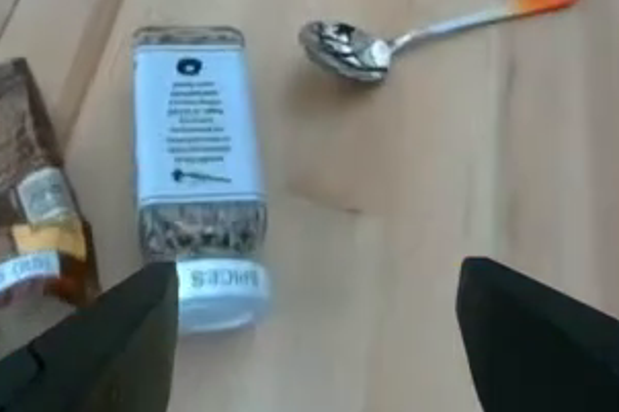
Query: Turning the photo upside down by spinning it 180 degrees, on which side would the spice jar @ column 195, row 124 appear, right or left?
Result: Right
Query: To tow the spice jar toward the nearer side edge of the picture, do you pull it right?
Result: No
